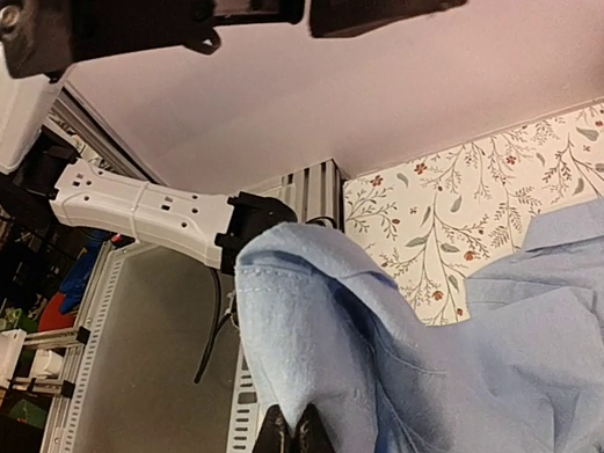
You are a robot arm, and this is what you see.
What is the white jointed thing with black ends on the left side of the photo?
It looks like a robot arm.
Which lies at the greater depth: the point at (314, 26) or the point at (279, 296)?
The point at (314, 26)
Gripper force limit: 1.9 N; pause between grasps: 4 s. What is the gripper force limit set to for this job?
The gripper force limit is set to 1.9 N.
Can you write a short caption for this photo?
A robot's gripper reaches toward rumpled light blue fabric on a floral-patterned surface, with a white robot arm nearby.
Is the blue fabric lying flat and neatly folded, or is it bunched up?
Bunched up and rumpled
